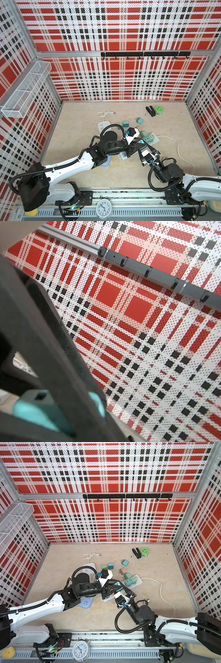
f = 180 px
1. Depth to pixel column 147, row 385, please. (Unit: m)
0.701 m
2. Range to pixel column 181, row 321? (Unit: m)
0.661 m
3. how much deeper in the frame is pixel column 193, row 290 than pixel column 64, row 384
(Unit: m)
0.547 m
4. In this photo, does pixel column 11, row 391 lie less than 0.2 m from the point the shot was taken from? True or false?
True
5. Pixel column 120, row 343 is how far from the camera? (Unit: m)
0.702 m
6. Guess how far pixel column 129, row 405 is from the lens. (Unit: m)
0.717 m
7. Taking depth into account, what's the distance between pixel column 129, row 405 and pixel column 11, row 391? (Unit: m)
0.665 m
